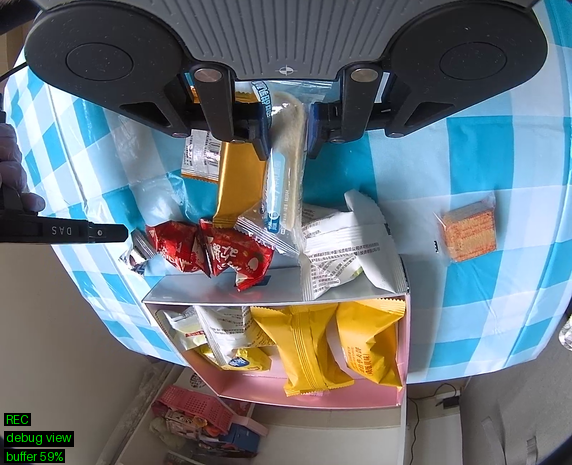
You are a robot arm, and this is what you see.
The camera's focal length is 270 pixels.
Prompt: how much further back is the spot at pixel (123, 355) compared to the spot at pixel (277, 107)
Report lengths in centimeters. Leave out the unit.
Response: 76.1

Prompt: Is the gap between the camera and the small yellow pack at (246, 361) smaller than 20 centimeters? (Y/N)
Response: N

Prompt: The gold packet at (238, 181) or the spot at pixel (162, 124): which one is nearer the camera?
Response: spot at pixel (162, 124)

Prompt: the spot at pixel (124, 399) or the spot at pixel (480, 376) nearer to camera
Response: spot at pixel (480, 376)

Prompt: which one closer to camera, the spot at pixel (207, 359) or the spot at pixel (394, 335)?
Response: spot at pixel (394, 335)

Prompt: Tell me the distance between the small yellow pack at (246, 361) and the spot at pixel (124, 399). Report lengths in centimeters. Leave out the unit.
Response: 101.8

